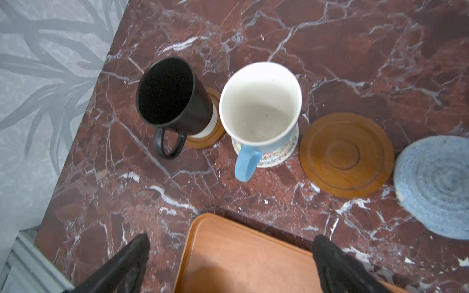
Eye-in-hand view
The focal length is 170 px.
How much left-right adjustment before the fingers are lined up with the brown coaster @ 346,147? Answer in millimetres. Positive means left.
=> -166
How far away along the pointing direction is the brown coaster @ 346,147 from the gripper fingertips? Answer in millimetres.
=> 141
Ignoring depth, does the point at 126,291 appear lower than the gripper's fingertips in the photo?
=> yes
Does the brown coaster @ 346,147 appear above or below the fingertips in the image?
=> above
